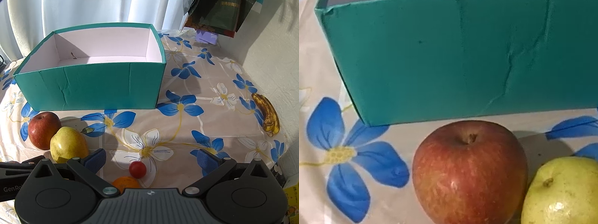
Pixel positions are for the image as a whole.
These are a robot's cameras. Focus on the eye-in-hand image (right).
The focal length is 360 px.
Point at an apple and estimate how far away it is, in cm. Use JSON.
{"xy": [470, 180], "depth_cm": 17.2}
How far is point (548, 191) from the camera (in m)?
0.17
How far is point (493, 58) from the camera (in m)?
0.21
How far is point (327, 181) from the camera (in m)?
0.25
